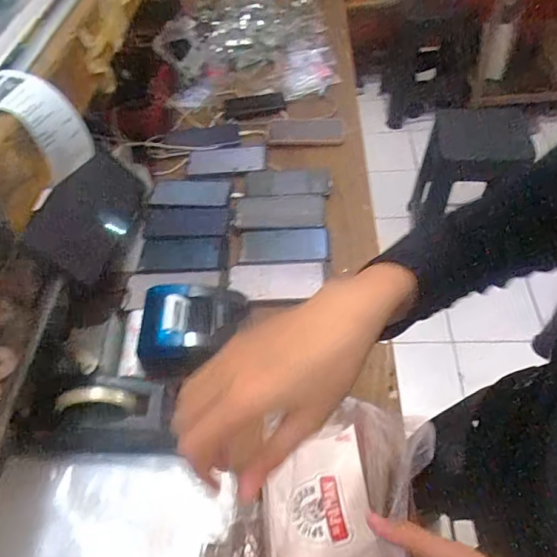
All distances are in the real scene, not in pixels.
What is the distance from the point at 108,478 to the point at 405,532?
0.42 meters

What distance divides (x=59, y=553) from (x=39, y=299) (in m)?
0.34

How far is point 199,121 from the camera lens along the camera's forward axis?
3.754ft

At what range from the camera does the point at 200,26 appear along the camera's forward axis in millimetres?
1497

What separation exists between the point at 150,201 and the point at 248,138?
0.29 m

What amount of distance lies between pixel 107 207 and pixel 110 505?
537 millimetres

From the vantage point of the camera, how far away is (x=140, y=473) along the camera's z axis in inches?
22.43

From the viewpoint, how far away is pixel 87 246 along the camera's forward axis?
84.7cm

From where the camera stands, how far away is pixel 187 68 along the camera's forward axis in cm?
118.7

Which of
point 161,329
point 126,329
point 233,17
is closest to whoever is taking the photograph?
point 161,329

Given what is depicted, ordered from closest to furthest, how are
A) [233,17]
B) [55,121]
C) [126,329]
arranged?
[55,121]
[126,329]
[233,17]

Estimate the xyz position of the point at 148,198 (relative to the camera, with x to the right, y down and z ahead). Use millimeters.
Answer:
(-269, -166, 932)

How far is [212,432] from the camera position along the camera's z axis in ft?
0.83

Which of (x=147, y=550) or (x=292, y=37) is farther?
(x=292, y=37)

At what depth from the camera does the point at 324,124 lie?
106.1 centimetres

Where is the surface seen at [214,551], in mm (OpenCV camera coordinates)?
(-76, 325, 536)

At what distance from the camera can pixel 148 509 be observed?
1.809 ft

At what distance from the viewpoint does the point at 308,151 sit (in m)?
1.02

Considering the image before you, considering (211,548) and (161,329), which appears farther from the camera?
(161,329)

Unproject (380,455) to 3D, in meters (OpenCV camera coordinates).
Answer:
(0.110, 0.192, 0.490)

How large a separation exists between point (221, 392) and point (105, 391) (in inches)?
14.25

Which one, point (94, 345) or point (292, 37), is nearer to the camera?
point (94, 345)

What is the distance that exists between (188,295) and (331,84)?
79.5cm
